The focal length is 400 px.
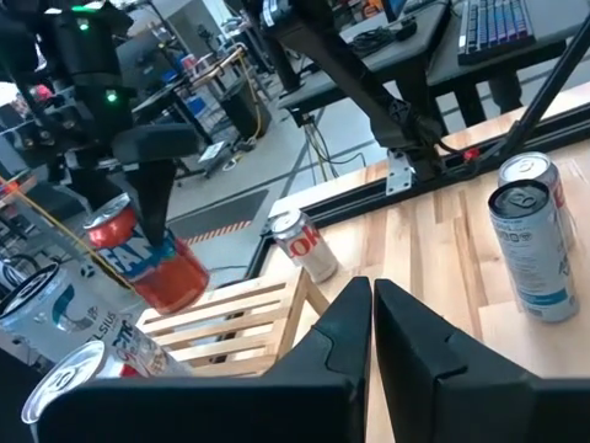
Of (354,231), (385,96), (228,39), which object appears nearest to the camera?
(385,96)

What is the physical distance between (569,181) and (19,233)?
486.4 centimetres

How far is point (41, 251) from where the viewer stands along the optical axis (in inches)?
169.44

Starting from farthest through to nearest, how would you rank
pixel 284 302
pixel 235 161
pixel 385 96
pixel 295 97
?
pixel 235 161, pixel 295 97, pixel 385 96, pixel 284 302

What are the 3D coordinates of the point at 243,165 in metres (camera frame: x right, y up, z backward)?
(-0.525, 0.588, -4.272)

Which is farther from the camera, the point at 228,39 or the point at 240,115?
the point at 228,39

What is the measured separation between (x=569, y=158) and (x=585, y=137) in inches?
1.99

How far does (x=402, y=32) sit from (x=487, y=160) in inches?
21.07

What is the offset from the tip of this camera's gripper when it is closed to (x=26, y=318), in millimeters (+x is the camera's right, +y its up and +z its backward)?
(-211, -49, -193)

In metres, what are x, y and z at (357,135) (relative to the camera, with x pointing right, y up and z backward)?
(0.503, 0.687, -3.181)

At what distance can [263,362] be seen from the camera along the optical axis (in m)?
0.352

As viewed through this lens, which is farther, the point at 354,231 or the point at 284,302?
the point at 354,231

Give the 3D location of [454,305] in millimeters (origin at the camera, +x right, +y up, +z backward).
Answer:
(203, -107, -488)

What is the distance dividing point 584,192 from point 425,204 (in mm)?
241

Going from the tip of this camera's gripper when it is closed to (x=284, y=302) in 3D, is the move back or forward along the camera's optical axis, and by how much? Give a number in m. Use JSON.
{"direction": "forward", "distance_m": 0.295}

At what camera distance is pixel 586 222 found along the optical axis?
1.541 ft

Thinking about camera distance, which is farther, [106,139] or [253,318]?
[253,318]

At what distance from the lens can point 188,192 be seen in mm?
4479

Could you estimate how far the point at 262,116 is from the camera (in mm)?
4877

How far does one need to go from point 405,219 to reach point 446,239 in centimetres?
10.6

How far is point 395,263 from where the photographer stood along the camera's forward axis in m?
0.611

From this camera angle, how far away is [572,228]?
1.534 feet

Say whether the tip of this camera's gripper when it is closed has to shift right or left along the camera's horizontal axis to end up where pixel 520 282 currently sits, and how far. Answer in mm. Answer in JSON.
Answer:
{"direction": "right", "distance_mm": 209}

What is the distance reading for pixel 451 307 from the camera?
489 mm

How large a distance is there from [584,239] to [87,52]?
0.565 metres

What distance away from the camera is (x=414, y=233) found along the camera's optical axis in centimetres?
63.9

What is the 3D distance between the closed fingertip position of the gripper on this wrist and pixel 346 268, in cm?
56.6
